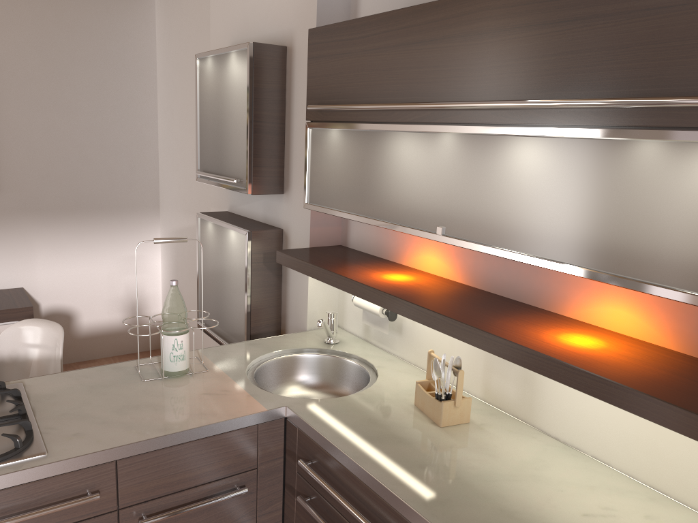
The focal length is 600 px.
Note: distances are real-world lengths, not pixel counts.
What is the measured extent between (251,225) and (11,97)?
2.25 m

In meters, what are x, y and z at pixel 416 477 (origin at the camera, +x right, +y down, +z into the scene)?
(0.16, 0.52, 1.47)

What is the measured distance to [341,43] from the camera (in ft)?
6.06

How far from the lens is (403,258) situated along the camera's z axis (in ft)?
7.15

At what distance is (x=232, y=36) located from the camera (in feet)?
9.40

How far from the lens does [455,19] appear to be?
1447 millimetres

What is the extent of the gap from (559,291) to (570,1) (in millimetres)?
758

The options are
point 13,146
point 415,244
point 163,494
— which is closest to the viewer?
point 163,494

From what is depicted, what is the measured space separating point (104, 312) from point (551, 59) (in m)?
3.96

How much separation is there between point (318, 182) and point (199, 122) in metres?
1.11

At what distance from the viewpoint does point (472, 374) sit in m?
1.94

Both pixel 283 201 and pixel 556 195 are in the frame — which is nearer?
pixel 556 195

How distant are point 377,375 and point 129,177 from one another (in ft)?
9.80

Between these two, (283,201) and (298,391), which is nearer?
(298,391)

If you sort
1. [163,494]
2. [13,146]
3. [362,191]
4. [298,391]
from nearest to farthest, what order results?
[163,494] → [362,191] → [298,391] → [13,146]

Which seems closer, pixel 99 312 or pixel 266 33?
pixel 266 33

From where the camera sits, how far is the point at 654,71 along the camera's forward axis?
1.06 meters

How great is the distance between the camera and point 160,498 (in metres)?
1.64

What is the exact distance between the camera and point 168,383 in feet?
6.35

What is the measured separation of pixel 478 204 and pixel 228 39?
76.8 inches

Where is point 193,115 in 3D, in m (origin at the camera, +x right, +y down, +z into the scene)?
(-0.97, -0.91, 3.78)

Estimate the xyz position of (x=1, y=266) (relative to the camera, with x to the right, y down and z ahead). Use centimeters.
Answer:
(-230, 3, 400)

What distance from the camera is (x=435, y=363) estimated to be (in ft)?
5.61
